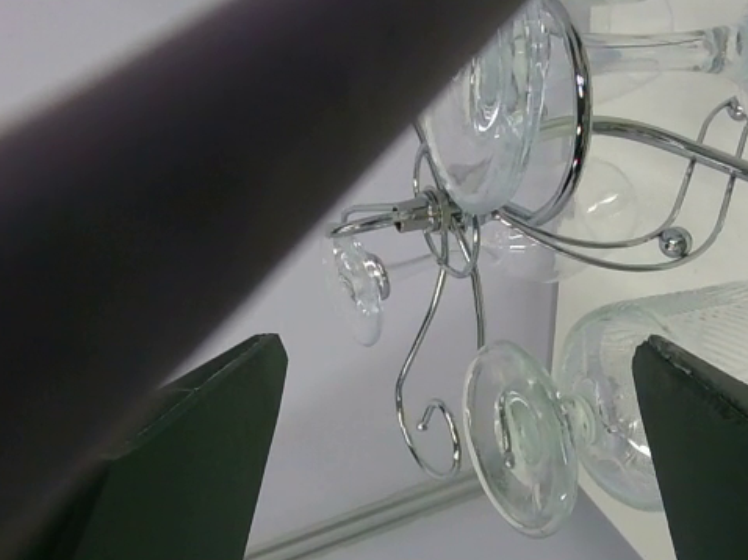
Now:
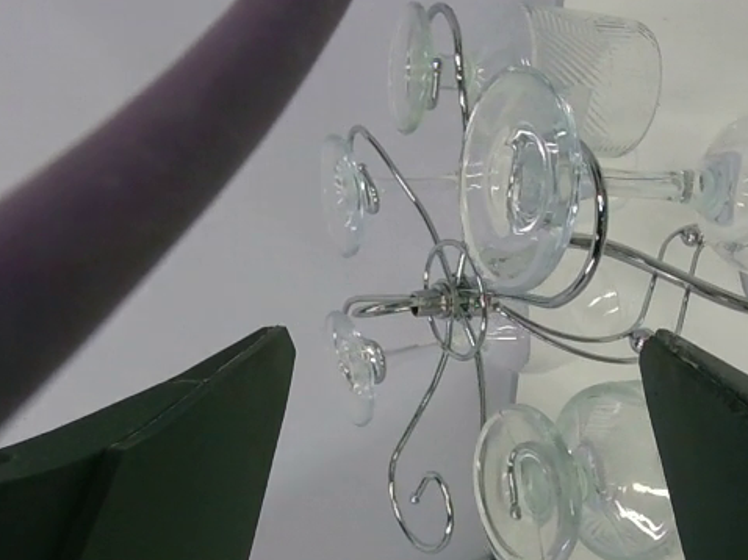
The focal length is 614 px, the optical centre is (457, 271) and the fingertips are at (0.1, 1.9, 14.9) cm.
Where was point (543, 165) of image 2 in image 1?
[499, 39]
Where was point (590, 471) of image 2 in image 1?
[597, 408]
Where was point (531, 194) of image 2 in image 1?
[490, 78]
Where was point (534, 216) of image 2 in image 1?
[493, 107]
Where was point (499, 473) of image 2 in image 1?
[490, 417]
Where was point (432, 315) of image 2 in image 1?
[423, 227]
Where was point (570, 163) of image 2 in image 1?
[526, 35]
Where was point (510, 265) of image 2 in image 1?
[475, 174]
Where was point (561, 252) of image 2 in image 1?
[526, 160]
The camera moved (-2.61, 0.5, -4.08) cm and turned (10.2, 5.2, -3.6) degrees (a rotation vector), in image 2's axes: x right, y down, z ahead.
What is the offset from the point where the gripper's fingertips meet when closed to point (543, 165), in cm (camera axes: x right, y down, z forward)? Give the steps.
In image 1: (499, 39)
Lens distortion: small
Corrected for the turn = (499, 39) rotated by (-10.2, -5.2, 3.6) degrees = (453, 159)
Disparity in x = 453 - 543 = -90 px
Pixels from centre = 453 - 457 = -4 px
Depth = (focal length * move right - pixels from centre * move ahead) / disparity = (614 * (-2.61) - (-4) * (-4.08)) / (-90) = (-1602.54 - 16.32) / (-90) = -1618.86 / (-90) = 18.0 cm
Right of the camera = (x - centre x) * depth / focal length = (543 - 457) * 18.0 / 614 = 2.5 cm
Down from the camera = (y - centre y) * depth / focal length = (165 - 271) * 18.0 / 614 = -3.1 cm
Offset = (right, down, depth) - fingertips = (2.5, -3.1, 18.0) - (0.1, 1.9, 14.9) = (2.4, -5.0, 3.1) cm
Is that point where the fingertips would close? no
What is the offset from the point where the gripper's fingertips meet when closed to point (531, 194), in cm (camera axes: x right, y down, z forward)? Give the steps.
In image 1: (490, 78)
Lens distortion: small
Corrected for the turn = (490, 78) rotated by (-10.2, -5.2, 3.6) degrees = (442, 194)
Disparity in x = 442 - 531 = -89 px
Pixels from centre = 442 - 457 = -15 px
Depth = (focal length * move right - pixels from centre * move ahead) / disparity = (614 * (-2.61) - (-15) * (-4.08)) / (-89) = (-1602.54 - 61.2) / (-89) = -1663.74 / (-89) = 18.7 cm
Right of the camera = (x - centre x) * depth / focal length = (531 - 457) * 18.7 / 614 = 2.3 cm
Down from the camera = (y - centre y) * depth / focal length = (194 - 271) * 18.7 / 614 = -2.3 cm
Offset = (right, down, depth) - fingertips = (2.3, -2.3, 18.7) - (0.1, 1.9, 14.9) = (2.2, -4.2, 3.8) cm
Is that point where the fingertips would close? no
